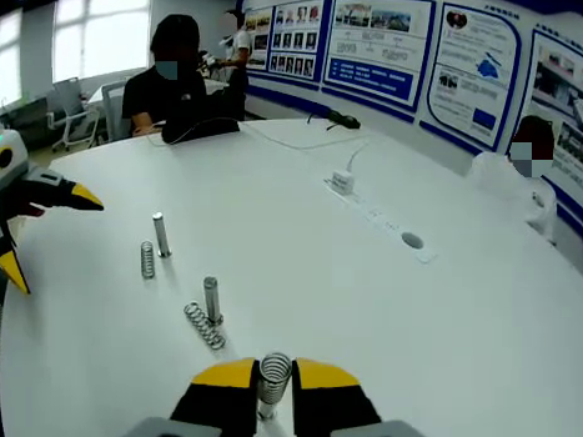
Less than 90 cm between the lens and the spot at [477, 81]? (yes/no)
No.
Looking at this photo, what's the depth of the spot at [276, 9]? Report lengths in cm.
280.2 cm, roughly.
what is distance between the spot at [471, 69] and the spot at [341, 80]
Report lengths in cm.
Approximately 137.4 cm.
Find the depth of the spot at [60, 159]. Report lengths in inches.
20.2 in from the camera.
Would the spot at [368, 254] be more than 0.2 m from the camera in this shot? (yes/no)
Yes.
